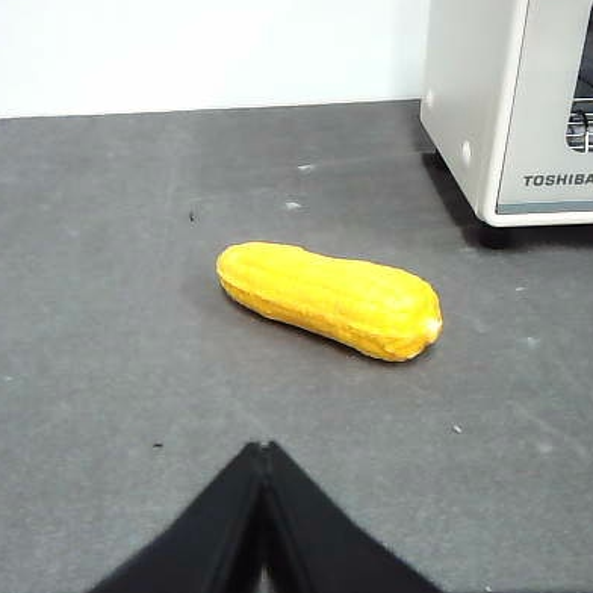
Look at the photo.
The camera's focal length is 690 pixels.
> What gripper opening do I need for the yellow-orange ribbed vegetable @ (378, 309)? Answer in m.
0.039 m
